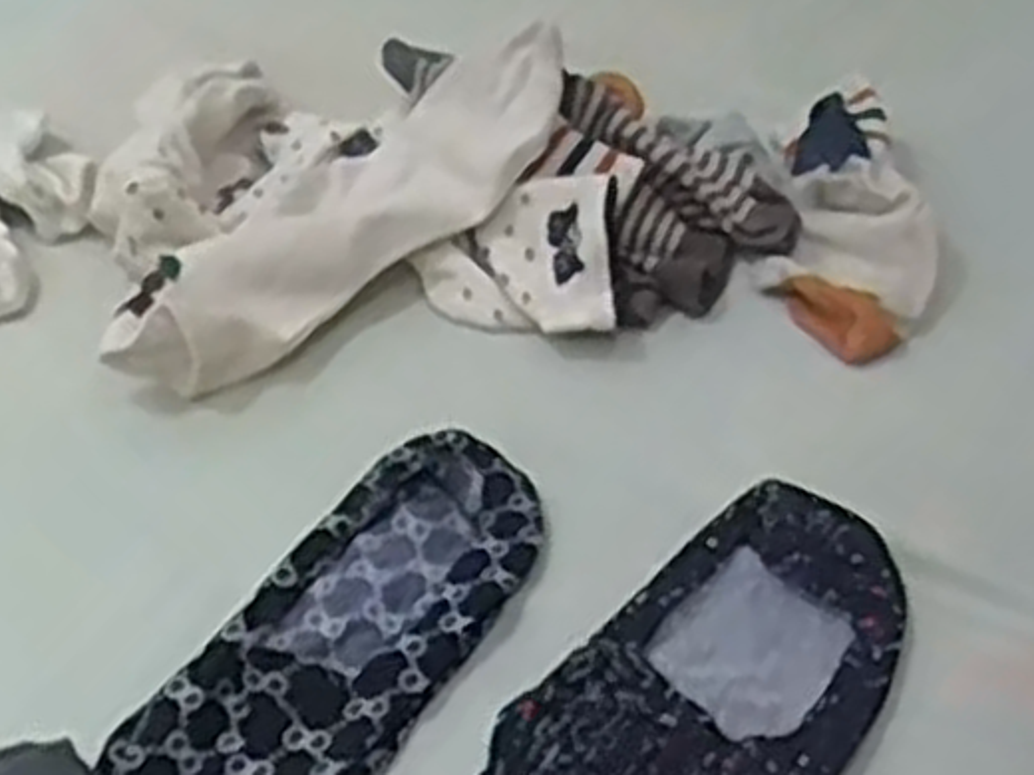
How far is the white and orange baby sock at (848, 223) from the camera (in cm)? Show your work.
Endpoints: (848, 82), (848, 365)
True size ≈ 13.0 cm
Apparent size = 365 − 82 = 283 px
Focal length ≈ 1500 px
Depth = focal length × true size / apparent size = 1500 × 13.0 / 283 = 68.9 cm
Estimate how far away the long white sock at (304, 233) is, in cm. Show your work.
Endpoints: (105, 364), (564, 61)
True size ≈ 24.1 cm
Apparent size = √((564 − 105)² + (364 − 61)²) = 550 px
Depth = focal length × true size / apparent size = 1500 × 24.1 / 550 = 65.7 cm
